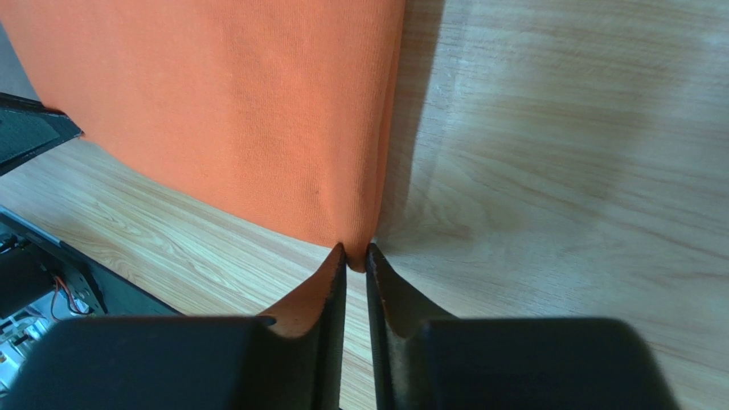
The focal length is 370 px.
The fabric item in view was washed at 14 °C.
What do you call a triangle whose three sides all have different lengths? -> A scalene triangle
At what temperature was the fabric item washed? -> 14 °C
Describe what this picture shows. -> A dark two-fingered gripper is at the corner of an orange cloth over a pale wood-grain surface, with another dark pointed part and some machinery at the left.
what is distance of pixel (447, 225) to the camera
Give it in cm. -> Approximately 12.7 cm
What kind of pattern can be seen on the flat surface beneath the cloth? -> It has a streaky wood-grain pattern.
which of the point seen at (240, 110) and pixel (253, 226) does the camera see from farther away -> Pixel (253, 226)
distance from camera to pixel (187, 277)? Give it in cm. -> Approximately 26.4 cm
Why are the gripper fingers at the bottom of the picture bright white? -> They aren't white; the gripper fingers are dark, nearly black.
